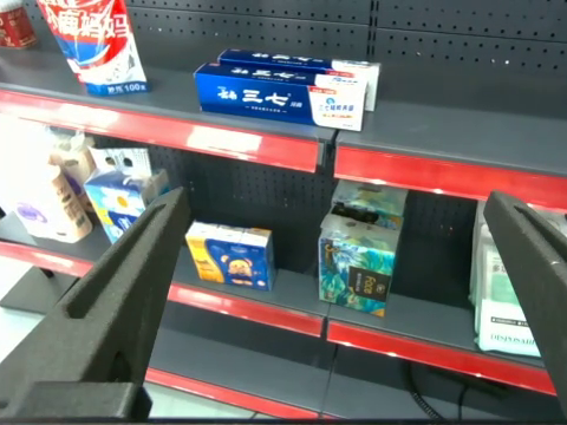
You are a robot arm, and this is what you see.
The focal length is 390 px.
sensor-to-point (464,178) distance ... 446 millimetres
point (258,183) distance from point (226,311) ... 329 millimetres
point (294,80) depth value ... 495 millimetres
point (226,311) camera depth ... 805 millimetres
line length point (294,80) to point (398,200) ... 338 millimetres
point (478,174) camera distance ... 441 millimetres
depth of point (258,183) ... 978 millimetres
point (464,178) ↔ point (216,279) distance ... 540 millimetres
